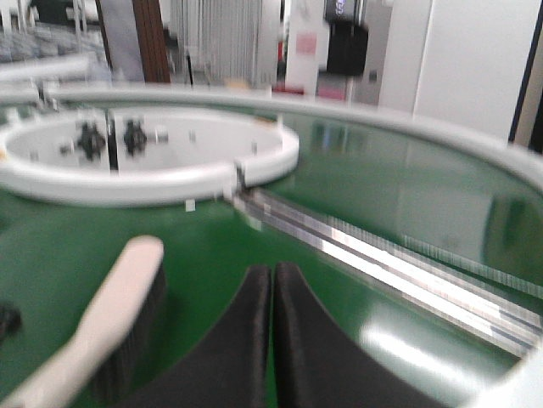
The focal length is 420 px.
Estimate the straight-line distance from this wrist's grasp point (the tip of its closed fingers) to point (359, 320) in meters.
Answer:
0.318

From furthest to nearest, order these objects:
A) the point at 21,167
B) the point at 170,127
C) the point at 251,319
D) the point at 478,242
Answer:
1. the point at 170,127
2. the point at 21,167
3. the point at 478,242
4. the point at 251,319

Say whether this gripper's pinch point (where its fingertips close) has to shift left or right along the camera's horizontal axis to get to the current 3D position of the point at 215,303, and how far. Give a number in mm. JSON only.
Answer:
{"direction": "left", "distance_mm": 57}

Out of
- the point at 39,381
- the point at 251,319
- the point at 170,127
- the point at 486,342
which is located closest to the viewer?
the point at 251,319

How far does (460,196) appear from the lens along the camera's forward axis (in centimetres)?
77.3

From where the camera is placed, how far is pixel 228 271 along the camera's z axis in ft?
1.600

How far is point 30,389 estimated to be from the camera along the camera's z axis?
0.221 meters

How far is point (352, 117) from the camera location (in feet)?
5.013

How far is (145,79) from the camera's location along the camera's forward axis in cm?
208.6

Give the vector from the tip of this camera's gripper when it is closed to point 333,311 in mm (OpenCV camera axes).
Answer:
(62, 91, 303)

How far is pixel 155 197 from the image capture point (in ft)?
2.132

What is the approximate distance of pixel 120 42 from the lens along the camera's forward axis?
7.153 feet

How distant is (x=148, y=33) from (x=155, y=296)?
6.181 ft

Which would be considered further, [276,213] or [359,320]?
[276,213]

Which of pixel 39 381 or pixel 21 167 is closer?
pixel 39 381

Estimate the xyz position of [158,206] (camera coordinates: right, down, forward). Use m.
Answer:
(-0.176, 0.024, 0.654)

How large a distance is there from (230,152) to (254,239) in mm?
626

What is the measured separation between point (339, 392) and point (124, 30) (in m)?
2.317

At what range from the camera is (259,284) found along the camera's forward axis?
4.03 inches

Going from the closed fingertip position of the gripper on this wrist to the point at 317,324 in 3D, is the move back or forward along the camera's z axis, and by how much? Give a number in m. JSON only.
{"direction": "back", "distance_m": 0.035}

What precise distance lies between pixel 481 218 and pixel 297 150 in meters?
0.369

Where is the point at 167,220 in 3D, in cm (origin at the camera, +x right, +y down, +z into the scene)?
(-15.1, 4.3, 60.9)

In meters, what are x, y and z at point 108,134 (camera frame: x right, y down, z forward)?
(-0.420, -0.144, 1.085)

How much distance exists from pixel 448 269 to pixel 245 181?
36.6 centimetres

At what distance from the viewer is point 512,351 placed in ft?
1.253

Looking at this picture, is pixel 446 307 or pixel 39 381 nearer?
pixel 39 381
